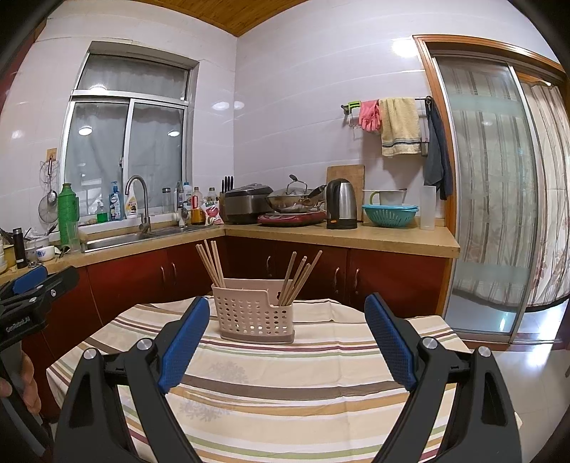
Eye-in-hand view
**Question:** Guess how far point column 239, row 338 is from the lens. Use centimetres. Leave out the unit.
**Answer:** 48

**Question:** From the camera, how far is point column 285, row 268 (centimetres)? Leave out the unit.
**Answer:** 98

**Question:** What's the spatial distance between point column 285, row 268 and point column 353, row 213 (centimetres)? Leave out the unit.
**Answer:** 40

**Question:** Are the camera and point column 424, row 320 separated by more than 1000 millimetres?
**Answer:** No

